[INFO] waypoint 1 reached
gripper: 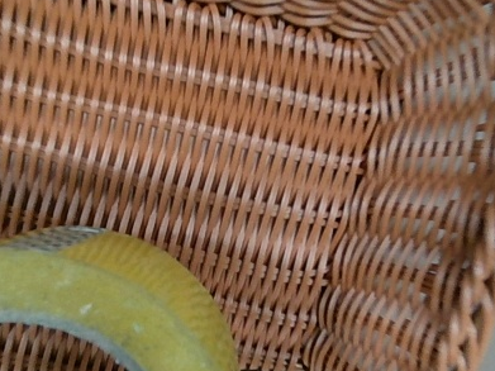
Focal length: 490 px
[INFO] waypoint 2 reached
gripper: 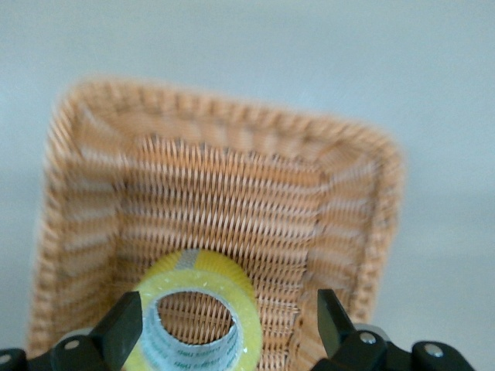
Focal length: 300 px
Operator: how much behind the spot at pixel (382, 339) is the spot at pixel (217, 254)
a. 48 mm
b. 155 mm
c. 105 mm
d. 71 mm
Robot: b
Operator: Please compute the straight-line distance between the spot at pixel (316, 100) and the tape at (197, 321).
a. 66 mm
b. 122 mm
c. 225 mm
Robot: c
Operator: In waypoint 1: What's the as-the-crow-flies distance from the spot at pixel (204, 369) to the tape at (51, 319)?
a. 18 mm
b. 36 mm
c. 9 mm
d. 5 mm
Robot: b
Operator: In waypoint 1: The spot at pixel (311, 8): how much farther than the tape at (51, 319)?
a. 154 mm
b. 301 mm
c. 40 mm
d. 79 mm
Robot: d
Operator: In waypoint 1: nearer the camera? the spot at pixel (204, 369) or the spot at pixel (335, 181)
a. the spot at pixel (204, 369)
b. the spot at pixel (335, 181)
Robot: a
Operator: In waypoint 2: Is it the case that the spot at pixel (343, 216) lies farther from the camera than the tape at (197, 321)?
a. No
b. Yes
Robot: a
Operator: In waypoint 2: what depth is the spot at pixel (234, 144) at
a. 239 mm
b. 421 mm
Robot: a
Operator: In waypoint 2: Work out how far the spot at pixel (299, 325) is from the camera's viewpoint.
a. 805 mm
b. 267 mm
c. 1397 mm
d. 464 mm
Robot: b
